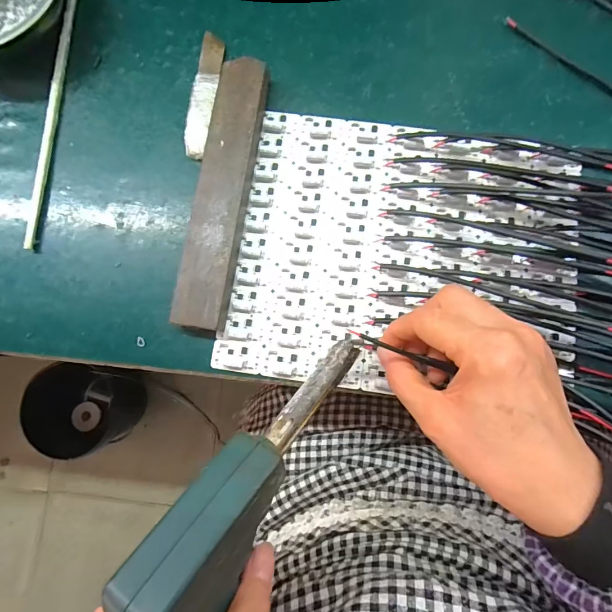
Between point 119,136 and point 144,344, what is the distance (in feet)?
0.542

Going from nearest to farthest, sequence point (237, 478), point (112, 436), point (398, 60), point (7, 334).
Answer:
1. point (237, 478)
2. point (7, 334)
3. point (398, 60)
4. point (112, 436)

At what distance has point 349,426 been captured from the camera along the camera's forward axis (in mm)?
345

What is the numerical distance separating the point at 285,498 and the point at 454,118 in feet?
1.090

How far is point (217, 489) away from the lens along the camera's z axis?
6.43 inches

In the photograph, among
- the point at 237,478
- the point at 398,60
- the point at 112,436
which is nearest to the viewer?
the point at 237,478

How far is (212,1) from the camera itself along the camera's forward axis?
309 millimetres

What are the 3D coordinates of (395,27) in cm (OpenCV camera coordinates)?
(7.1, -22.1, 30.4)

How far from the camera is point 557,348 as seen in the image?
26.1 centimetres

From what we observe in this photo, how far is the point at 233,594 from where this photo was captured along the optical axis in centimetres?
19.1

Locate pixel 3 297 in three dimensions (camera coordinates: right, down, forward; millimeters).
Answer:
(-221, -6, 279)

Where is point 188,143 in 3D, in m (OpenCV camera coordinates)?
(-0.088, -0.122, 0.287)

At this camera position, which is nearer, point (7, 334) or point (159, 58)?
point (7, 334)

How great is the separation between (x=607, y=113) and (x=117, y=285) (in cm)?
38.8

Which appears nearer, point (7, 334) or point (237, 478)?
point (237, 478)

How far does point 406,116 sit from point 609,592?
1.011 feet

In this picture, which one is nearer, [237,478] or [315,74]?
[237,478]

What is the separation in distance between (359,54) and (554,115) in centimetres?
15.6

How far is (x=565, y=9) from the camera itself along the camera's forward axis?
0.992 ft

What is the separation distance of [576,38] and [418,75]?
0.128m

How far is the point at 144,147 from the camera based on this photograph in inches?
11.71

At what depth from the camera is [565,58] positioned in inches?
11.66

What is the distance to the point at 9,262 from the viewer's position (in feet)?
0.934
